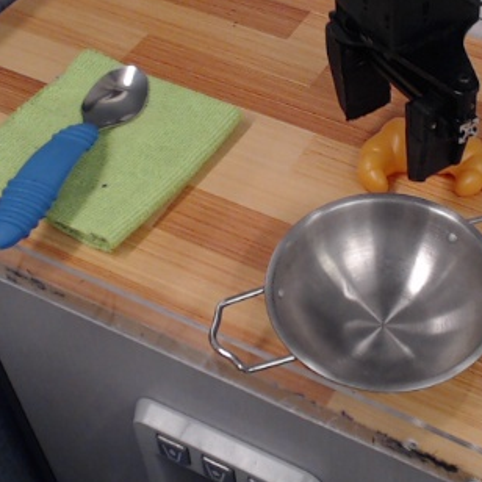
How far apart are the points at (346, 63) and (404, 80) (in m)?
0.04
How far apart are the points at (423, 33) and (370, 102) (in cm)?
7.6
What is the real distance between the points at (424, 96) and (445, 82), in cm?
1.8
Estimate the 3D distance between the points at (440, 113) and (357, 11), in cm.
6.3
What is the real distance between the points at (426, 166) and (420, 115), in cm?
3.1
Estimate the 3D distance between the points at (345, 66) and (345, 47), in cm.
1.1
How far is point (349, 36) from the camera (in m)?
0.44
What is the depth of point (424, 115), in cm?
39.7
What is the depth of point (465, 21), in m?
0.41
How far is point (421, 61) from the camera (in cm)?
39.6
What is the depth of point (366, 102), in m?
0.47
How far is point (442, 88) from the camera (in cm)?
39.9
